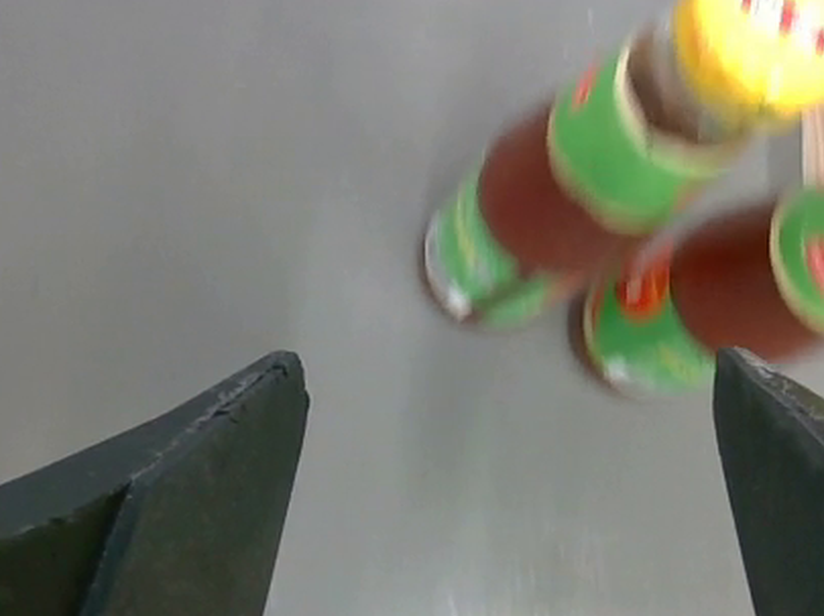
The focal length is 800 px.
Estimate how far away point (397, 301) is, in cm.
30.3
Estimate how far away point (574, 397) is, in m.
0.316
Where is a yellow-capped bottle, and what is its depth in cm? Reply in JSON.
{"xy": [597, 169], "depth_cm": 18.6}
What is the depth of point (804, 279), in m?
0.199
